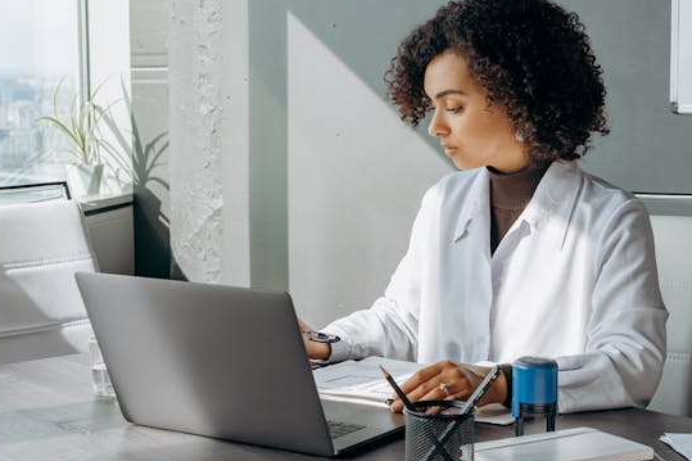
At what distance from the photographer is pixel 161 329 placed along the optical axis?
5.21 ft

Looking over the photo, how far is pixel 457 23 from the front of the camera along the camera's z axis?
6.80 feet

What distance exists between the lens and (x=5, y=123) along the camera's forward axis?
5130mm

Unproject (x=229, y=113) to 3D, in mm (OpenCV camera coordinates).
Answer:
(-507, -506, 4773)

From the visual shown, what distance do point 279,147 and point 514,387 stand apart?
10.2 feet

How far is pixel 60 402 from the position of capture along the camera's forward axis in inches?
72.1

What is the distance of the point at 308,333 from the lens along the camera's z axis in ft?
6.66

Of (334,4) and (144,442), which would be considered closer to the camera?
(144,442)

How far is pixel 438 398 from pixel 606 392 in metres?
0.31

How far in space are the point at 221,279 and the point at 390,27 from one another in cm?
145

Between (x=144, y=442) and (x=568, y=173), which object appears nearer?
(x=144, y=442)

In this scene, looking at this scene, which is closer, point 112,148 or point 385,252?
point 385,252

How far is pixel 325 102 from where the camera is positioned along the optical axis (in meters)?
4.38

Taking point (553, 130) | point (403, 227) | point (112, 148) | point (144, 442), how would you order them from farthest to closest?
point (112, 148) → point (403, 227) → point (553, 130) → point (144, 442)

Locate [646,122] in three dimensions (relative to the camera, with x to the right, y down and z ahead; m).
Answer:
(0.92, -0.33, 3.38)

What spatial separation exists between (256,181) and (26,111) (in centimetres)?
131

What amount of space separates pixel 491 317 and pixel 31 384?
862mm

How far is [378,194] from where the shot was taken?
4.23m

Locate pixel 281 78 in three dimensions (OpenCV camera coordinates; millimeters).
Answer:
(-265, -624, 4545)

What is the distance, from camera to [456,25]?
2.07 metres

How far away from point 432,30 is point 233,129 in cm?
271

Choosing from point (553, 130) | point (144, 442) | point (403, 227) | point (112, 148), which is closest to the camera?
point (144, 442)

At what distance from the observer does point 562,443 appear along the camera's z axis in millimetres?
1458
